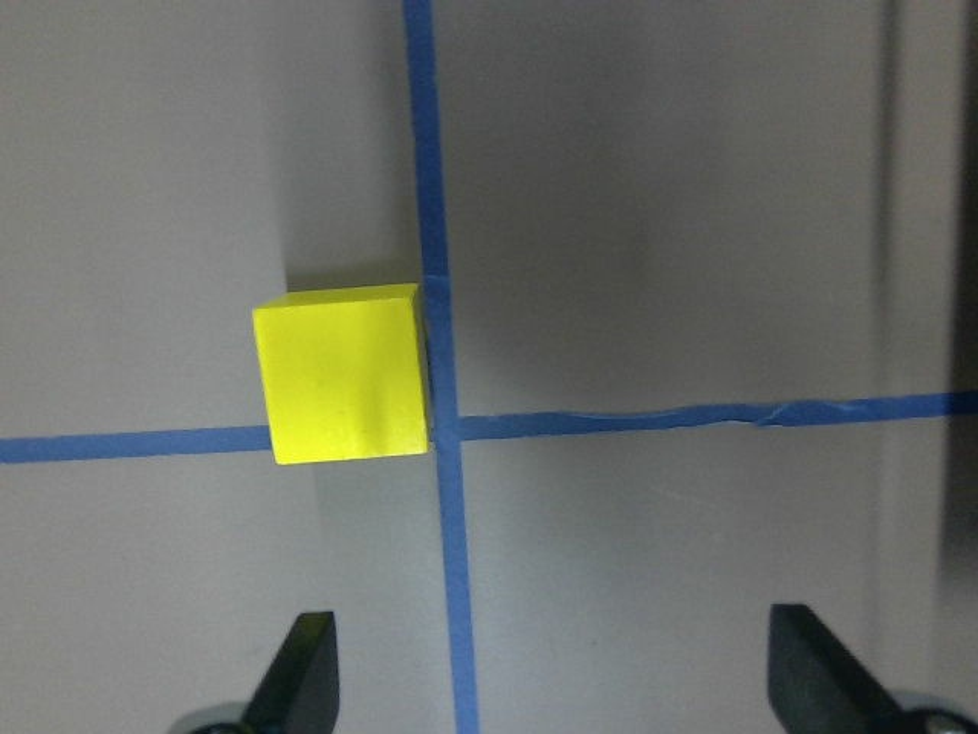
Relative to the gripper, the block located at (341,352) is on the left.
The range from the camera to the block located at (341,352) is 222mm.
